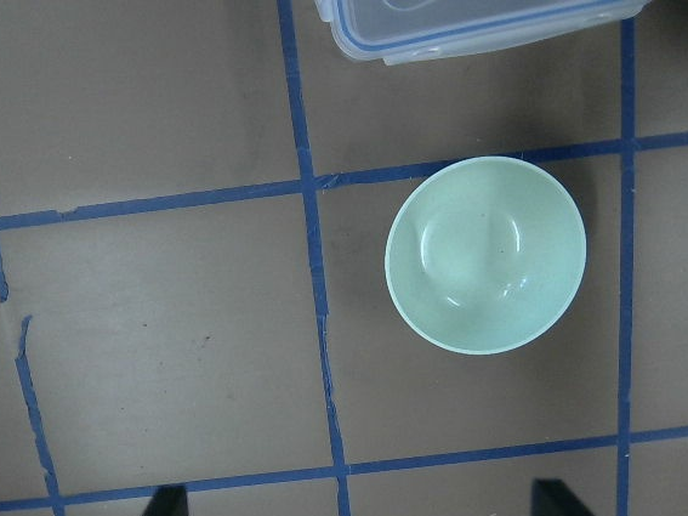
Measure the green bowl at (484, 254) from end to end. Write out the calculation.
Physical size: about 13.4 cm
Opposite edges: (385, 255), (585, 255)
Size in pixels = 585 - 385 = 200 px
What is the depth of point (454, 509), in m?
0.491
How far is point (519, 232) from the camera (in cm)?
42.3
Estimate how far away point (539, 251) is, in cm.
41.5
